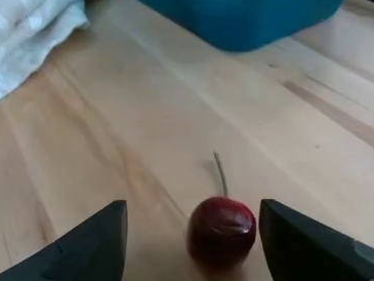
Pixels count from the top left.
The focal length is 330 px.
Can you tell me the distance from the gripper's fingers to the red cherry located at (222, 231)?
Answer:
approx. 0.5 in
